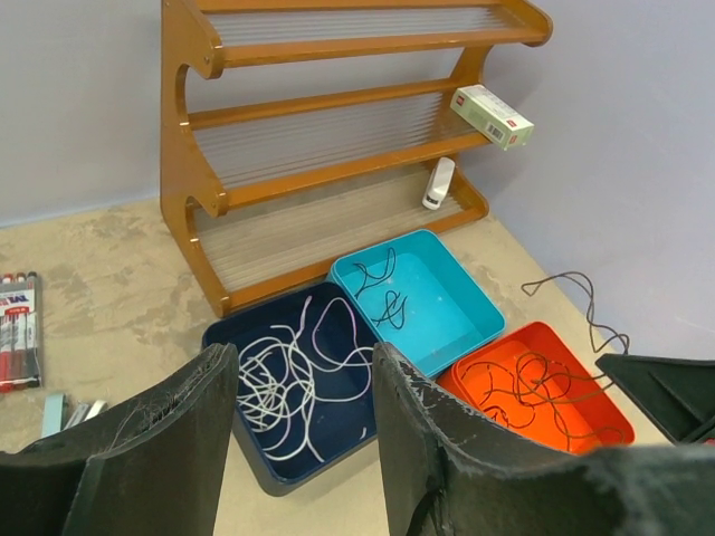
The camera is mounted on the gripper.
Can you see whether pixel (634,374) or pixel (58,366) is farther from the camera?
[1] pixel (634,374) [2] pixel (58,366)
Answer:
2
Can you see whether pixel (208,223) or pixel (326,410) is farther from the camera?
[1] pixel (326,410) [2] pixel (208,223)
Answer:
2
Can you see whether pixel (346,346) or pixel (299,503) is farther from the camera?
[1] pixel (299,503) [2] pixel (346,346)
Answer:
2
Estimate, in the real 3D scene, the distance from pixel (634,374) to pixel (299,503).
[1] 6.8 inches [2] 13.0 inches
Answer:
2
What depth would a depth sensor at the camera report for pixel (251,317)?
[1] 21.3 inches [2] 11.1 inches
Answer:
1
Length of the straight line joining pixel (346,346) and pixel (208,223)?
[1] 1.3 inches [2] 10.0 inches [3] 2.5 inches [4] 5.0 inches
Answer:
2
How far apart, point to point, are pixel (58,366) and pixel (326,410)?
[1] 3.8 inches [2] 7.9 inches [3] 5.5 inches [4] 11.5 inches
Answer:
4
